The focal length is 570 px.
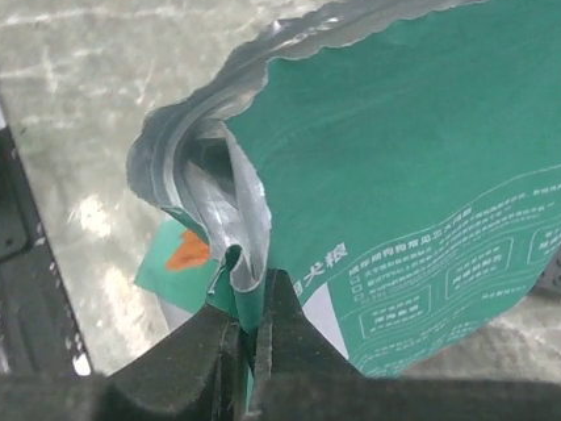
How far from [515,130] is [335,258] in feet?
0.197

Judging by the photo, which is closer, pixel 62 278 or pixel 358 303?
pixel 358 303

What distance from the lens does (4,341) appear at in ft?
1.525

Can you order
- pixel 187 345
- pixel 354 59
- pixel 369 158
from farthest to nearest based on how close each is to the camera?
pixel 369 158
pixel 354 59
pixel 187 345

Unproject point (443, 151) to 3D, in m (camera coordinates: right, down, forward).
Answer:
(0.043, -0.015, 0.150)

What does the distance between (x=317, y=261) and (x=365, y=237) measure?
0.016 meters

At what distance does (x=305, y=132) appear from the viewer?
0.406 ft

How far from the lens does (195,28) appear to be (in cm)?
53.0

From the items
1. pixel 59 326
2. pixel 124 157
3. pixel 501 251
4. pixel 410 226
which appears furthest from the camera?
pixel 124 157

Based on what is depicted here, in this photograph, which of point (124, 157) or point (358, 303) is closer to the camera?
point (358, 303)

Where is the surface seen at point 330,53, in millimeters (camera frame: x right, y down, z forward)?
(10, -31, 112)

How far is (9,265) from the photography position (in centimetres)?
48.1

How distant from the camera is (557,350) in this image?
436 mm

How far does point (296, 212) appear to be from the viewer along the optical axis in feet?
0.455

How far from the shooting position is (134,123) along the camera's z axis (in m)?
0.509

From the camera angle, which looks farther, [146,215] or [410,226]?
[146,215]

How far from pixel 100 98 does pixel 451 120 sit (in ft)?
1.436

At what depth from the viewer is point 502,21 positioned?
0.399ft

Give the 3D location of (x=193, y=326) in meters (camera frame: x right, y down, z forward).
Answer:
(-0.015, 0.021, 0.101)

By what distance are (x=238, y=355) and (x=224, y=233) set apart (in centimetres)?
3.5

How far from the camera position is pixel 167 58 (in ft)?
1.718

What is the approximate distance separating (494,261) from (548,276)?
0.823 feet

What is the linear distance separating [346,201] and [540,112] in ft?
0.192
